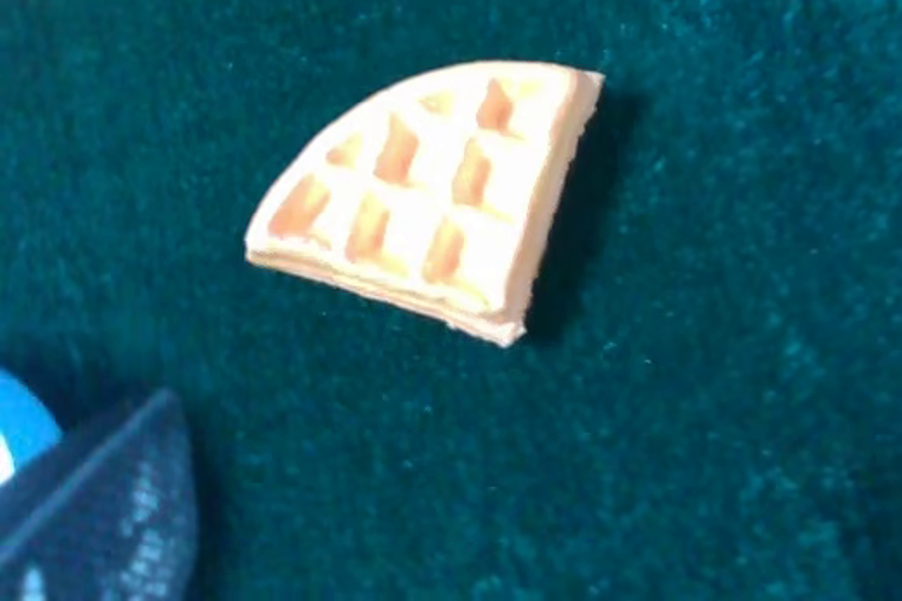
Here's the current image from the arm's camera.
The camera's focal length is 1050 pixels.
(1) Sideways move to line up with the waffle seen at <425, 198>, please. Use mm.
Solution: left 35 mm
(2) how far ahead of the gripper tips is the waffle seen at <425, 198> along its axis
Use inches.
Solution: about 7 in
